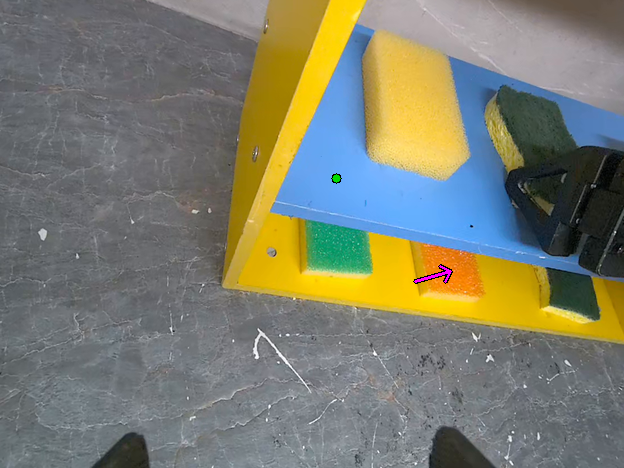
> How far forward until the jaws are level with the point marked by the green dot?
7.3 in.
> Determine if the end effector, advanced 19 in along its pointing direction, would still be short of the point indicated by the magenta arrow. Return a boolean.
False
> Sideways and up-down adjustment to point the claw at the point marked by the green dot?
1.3 in right / 0.3 in up.
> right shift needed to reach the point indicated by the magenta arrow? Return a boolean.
True
